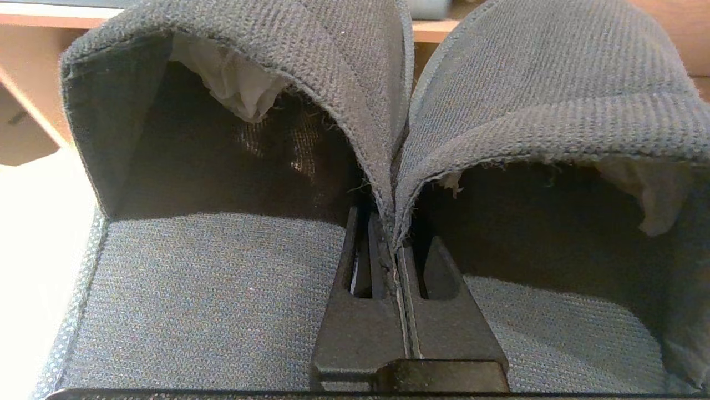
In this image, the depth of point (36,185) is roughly 0.838 metres.
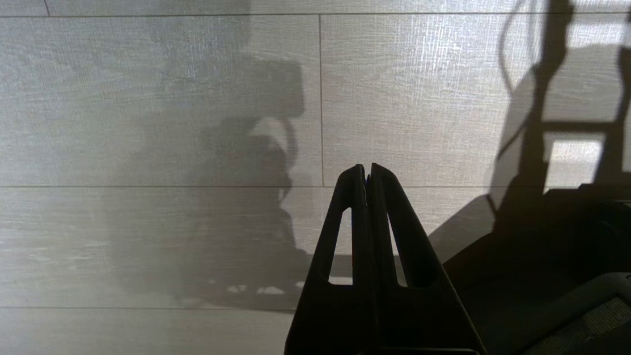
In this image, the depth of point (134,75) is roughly 0.431 metres.
